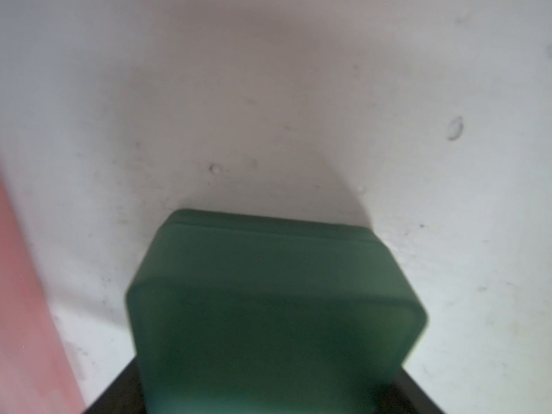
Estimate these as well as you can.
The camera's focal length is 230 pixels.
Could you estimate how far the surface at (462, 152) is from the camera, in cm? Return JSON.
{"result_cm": 6.6}
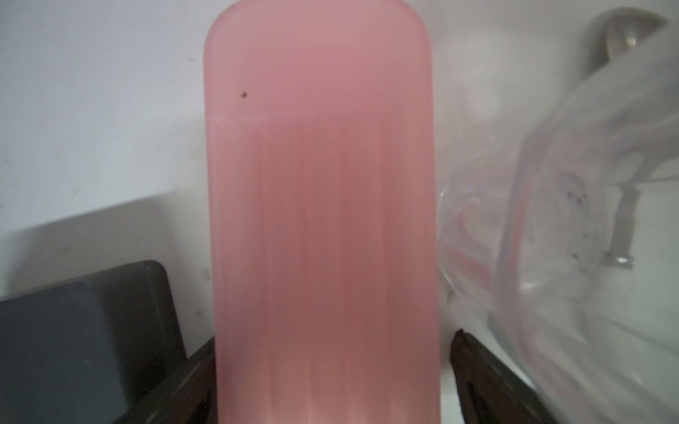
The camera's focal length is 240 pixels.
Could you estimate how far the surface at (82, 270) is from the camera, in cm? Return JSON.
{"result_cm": 9.5}
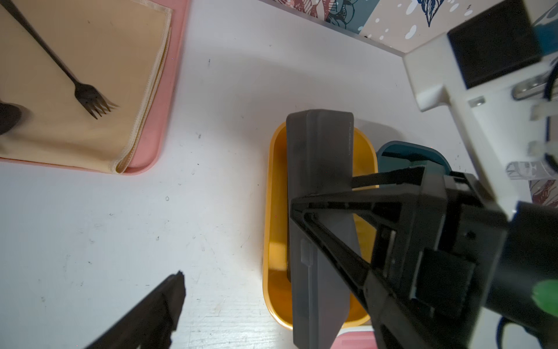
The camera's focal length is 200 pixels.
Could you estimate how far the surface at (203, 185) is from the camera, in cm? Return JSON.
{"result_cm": 27.8}
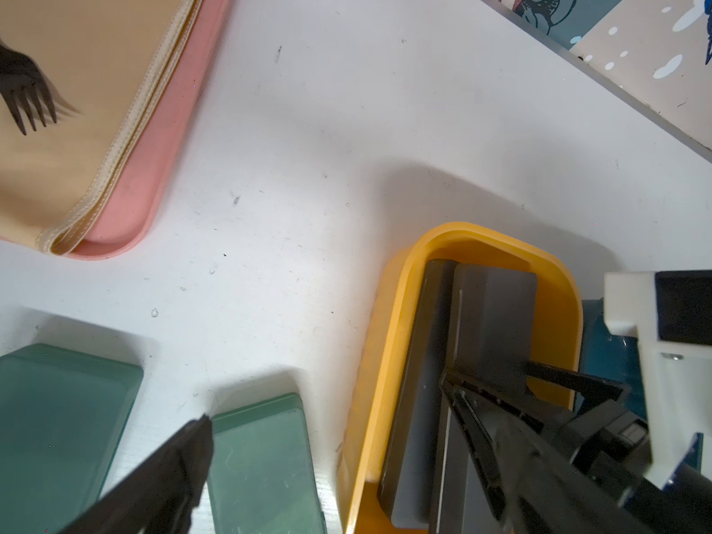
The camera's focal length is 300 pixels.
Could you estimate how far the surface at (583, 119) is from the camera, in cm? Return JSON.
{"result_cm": 34.0}
